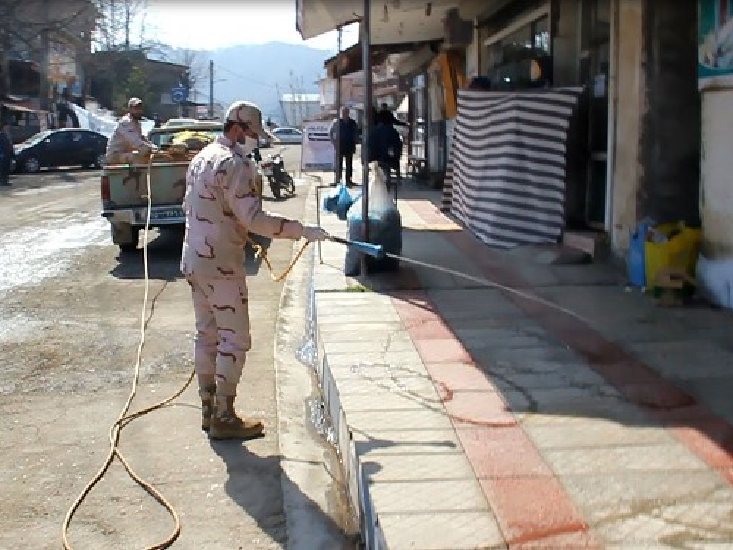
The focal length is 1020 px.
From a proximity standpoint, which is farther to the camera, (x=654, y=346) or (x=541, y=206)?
(x=541, y=206)

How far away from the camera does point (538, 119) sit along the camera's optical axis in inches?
418

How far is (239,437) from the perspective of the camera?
605 cm

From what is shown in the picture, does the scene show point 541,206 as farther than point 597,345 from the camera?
Yes

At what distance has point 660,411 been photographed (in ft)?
17.7

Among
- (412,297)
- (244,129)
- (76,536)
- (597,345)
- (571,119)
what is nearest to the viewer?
(76,536)

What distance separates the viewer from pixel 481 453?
4839 mm

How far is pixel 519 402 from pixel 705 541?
1.84m

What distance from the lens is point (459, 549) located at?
3848 mm

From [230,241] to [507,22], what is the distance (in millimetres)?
9219

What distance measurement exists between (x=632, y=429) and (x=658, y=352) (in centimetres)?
158

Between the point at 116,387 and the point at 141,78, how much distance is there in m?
54.7

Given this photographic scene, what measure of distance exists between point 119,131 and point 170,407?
292 inches

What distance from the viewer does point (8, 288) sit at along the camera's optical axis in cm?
1096

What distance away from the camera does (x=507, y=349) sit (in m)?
6.79

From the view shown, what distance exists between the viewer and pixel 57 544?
4.63 meters

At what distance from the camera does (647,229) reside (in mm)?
8393

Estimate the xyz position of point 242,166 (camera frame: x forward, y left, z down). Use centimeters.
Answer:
(564, 68, -60)

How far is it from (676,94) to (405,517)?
18.1ft

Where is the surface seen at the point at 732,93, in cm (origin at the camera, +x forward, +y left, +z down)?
(754, -266, -132)

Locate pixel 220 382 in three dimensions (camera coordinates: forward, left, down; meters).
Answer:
(5.91, 0.85, 0.62)

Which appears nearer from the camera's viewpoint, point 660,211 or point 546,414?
point 546,414

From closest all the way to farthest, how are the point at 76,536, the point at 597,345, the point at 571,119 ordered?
the point at 76,536 < the point at 597,345 < the point at 571,119
